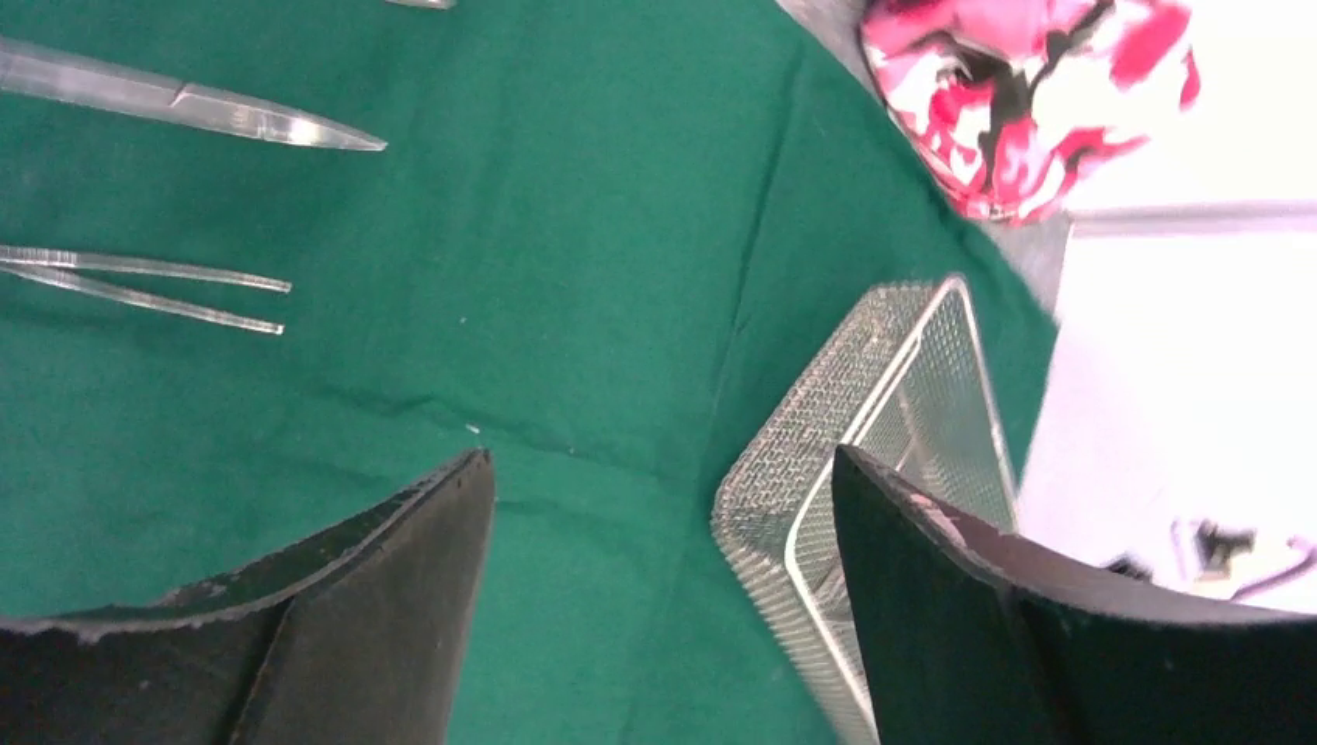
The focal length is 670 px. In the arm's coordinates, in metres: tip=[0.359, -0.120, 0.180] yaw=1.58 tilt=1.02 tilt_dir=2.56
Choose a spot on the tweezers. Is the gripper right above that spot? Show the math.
Tweezers: pixel (42, 264)
Going straight down, the gripper lands at: (387, 394)
Gap right in the image ≈ -0.099 m
Gap up in the image ≈ 0.048 m
Image right, in the arm's axes = (cos(yaw), sin(yaw)) = (cos(1.58), sin(1.58)) = (-0.009, 1.000)
Image up, in the arm's axes = (-sin(yaw), cos(yaw)) = (-1.000, -0.009)
Move = gap right × image right + gap up × image up = -0.099 × (-0.009, 1.000) + 0.048 × (-1.000, -0.009) = (-0.047, -0.099) m
Target = tip + move = (0.359, -0.120) + (-0.047, -0.099) = (0.312, -0.219) m
Distance to move = √((-0.047)² + (-0.099)²) = 0.110 m
Lined up (within 0.02 m)? 0.110 ≥ 0.02, so no
